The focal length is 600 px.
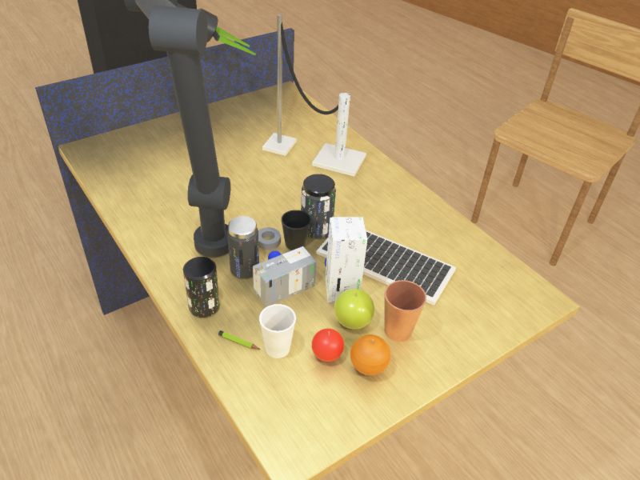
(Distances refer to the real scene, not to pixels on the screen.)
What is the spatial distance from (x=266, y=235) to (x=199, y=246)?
0.167m

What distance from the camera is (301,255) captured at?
130.7cm

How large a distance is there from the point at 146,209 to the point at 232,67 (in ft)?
2.015

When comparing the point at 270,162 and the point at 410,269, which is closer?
the point at 410,269

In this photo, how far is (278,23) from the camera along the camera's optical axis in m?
1.503

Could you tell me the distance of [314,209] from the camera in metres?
1.397

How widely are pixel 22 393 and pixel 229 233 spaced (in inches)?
44.23

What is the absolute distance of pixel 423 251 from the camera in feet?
4.754

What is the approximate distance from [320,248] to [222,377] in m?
0.405

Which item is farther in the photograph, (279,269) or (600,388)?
(600,388)

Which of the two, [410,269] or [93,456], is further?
[93,456]

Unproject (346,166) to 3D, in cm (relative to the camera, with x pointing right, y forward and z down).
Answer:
(7.2, 166.8, -20.3)

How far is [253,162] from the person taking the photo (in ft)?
5.545

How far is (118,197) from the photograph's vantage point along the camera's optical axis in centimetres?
154.7

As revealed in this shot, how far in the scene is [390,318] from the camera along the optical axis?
119.7 centimetres

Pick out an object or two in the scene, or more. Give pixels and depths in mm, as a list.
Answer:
- box [345, 255]: 1219 mm
- cup [295, 222]: 1437 mm

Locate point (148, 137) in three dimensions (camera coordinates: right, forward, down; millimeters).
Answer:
(-502, 1757, -301)

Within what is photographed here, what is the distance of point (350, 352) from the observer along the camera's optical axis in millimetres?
1166
